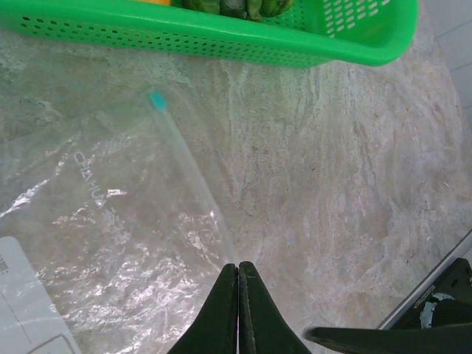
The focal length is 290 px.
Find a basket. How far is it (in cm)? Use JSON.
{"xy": [222, 33], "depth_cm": 17.6}
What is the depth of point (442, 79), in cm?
43.0
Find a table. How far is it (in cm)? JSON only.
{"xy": [346, 169], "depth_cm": 33.5}
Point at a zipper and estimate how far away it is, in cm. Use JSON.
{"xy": [189, 176], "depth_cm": 25.8}
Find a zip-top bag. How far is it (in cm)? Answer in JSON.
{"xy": [111, 244], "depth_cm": 22.6}
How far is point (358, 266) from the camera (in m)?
0.33
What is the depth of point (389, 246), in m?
0.35
